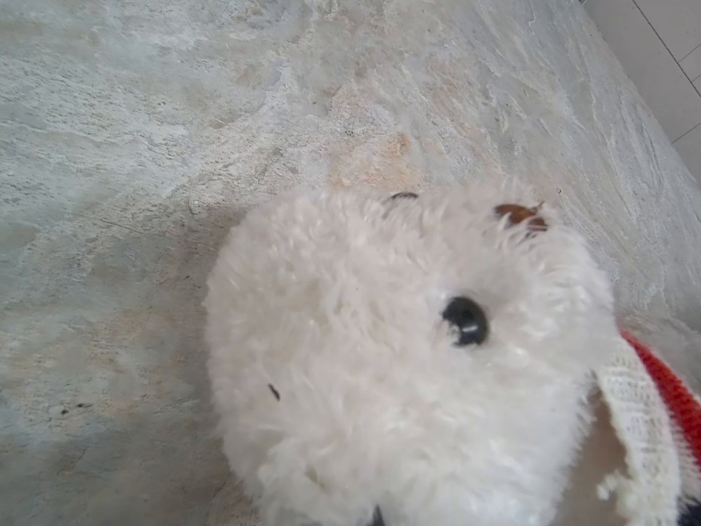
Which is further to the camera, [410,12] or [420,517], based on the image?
[410,12]

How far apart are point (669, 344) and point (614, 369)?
0.32m

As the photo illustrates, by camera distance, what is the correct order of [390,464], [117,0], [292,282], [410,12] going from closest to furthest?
[390,464] < [292,282] < [117,0] < [410,12]

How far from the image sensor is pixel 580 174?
1.396 feet

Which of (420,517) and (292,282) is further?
(292,282)

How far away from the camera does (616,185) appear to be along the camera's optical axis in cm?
45.6

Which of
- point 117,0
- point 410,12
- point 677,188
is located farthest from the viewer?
point 677,188

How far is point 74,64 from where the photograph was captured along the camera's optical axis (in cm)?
20.4

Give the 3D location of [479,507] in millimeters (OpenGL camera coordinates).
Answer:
(30, -54, -93)

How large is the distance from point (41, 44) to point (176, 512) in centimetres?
20.7

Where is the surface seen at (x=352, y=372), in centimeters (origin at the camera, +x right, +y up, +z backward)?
(0.0, -2.4, -9.3)

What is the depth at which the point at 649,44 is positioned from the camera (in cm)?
69.7

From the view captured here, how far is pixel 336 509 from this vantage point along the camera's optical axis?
0.08m

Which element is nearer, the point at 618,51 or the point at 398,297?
the point at 398,297

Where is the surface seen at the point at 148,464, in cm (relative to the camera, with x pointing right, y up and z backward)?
(-7.2, -6.8, -14.3)

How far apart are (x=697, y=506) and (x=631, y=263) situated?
339mm

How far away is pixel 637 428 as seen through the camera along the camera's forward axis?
0.356ft

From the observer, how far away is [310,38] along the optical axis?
306 mm

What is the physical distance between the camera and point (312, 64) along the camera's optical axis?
11.54 inches

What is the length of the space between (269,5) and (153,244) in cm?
20.2

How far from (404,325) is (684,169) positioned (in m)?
0.69

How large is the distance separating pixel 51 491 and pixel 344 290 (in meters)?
0.12

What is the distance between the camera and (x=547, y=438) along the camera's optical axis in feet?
0.34
